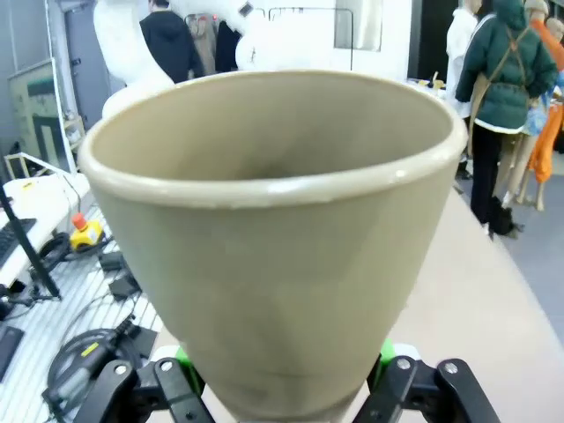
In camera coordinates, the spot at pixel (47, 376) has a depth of 45.7 centimetres.
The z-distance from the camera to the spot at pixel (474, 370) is 34.2 centimetres.
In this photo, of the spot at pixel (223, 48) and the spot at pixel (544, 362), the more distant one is the spot at pixel (223, 48).
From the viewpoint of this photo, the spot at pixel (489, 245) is 54.5 centimetres away.
